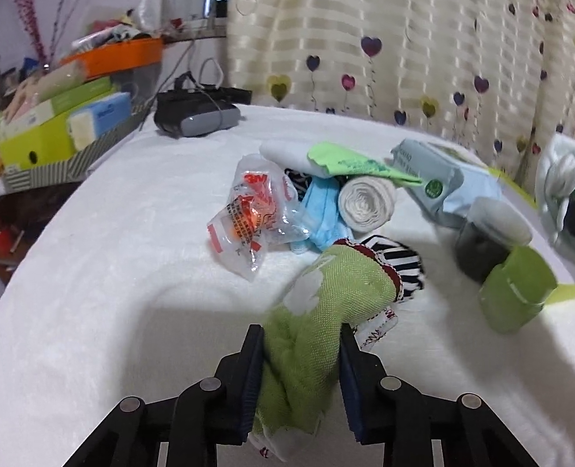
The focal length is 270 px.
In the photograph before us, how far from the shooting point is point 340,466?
96 mm

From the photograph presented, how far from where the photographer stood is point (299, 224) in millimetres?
191

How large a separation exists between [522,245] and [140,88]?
862 millimetres

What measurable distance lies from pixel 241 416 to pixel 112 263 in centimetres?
18.2

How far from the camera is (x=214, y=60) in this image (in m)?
0.665

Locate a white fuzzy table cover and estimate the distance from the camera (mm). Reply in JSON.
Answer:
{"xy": [90, 280], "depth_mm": 172}

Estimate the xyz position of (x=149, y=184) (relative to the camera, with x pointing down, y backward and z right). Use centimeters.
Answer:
(-6.0, -28.5, -16.0)

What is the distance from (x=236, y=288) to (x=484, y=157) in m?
1.060

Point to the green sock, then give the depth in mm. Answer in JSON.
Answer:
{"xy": [320, 315], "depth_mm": 103}

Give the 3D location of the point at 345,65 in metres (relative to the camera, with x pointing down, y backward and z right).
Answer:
(-0.475, -0.644, 0.155)

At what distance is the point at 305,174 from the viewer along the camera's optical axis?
0.238 meters

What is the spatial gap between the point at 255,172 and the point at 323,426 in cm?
17.1

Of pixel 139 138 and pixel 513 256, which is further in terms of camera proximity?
pixel 139 138

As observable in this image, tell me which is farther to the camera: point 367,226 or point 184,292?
point 367,226

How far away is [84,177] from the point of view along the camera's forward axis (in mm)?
344

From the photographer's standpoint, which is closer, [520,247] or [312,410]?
[312,410]

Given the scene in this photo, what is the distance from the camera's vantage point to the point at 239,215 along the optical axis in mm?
177

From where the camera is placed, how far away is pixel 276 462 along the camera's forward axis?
97 millimetres

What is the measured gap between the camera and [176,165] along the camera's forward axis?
0.325 meters
